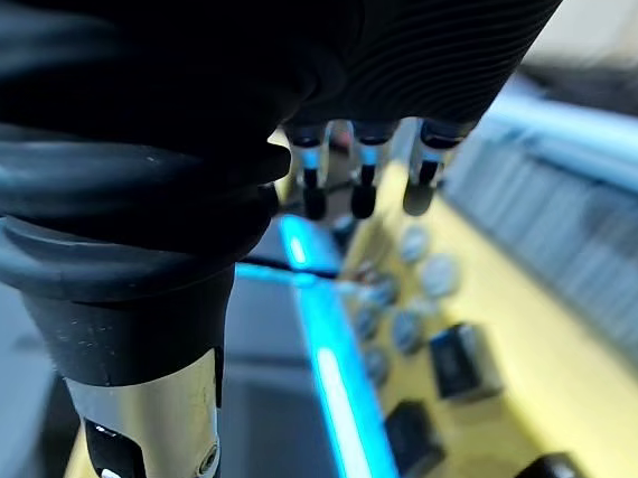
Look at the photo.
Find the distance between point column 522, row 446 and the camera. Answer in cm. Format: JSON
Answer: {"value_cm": 43.9}
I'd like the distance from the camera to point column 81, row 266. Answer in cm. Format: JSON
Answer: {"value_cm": 5.5}
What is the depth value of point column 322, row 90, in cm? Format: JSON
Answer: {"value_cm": 7.3}
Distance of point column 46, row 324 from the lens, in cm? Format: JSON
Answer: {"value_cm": 6.5}
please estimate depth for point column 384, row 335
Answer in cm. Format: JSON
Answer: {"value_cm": 74.5}
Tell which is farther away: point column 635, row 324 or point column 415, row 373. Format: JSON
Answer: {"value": "point column 415, row 373"}
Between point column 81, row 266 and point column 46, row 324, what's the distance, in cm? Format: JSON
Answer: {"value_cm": 2.1}
